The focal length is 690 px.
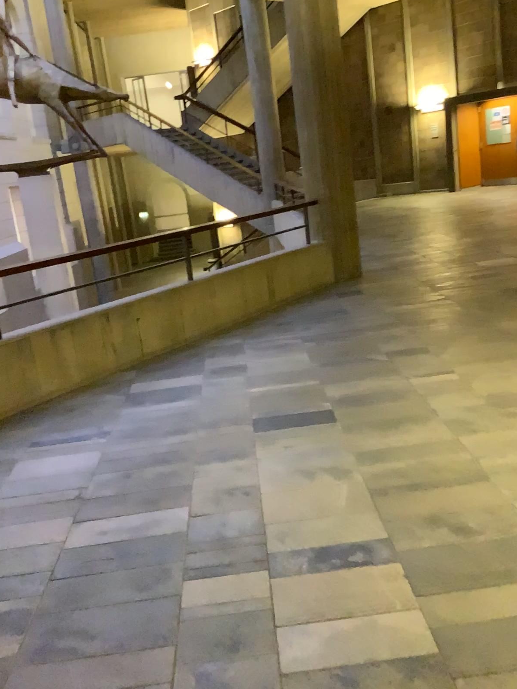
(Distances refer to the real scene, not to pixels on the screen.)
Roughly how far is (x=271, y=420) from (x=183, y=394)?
83 cm

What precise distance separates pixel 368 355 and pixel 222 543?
2.36 meters

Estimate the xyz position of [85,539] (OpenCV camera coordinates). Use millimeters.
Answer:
(-688, 780, 2791)

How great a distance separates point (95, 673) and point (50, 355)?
2920 mm

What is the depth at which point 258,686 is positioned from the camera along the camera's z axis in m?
1.93

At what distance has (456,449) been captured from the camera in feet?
10.4

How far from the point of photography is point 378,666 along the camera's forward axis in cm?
194

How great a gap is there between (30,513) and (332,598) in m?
1.47

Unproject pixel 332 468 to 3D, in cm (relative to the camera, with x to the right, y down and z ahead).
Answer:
(33, 56, 313)

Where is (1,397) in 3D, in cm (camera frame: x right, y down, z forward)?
(-163, 33, 439)

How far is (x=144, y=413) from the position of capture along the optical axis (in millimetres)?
4155

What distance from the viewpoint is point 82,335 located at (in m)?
4.87

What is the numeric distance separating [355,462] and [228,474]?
58 cm

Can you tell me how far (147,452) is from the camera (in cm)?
356

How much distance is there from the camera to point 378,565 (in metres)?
2.39

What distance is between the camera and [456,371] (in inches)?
165

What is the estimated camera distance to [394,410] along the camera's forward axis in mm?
3720
